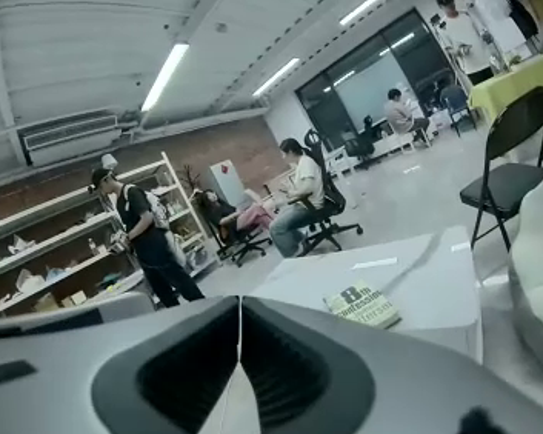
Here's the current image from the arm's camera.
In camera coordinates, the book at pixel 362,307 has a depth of 2 feet.
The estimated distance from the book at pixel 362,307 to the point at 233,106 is 17 feet.
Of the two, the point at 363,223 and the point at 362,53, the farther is the point at 362,53.
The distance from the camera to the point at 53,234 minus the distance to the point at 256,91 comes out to -6 feet.
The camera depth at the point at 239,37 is 9 feet.
